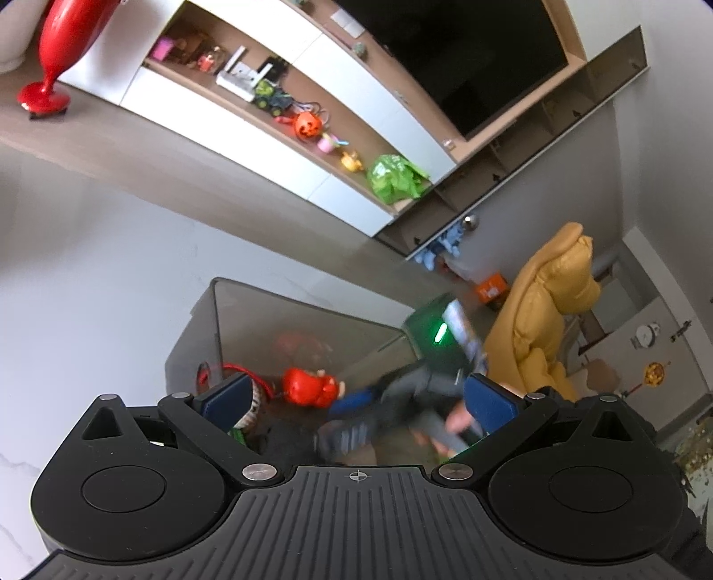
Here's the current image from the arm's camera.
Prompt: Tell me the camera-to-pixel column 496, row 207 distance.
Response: It's about 2.65 metres away.

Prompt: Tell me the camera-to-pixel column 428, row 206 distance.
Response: It's about 2.40 metres away.

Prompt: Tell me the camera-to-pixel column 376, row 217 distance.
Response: It's about 2.06 metres away.

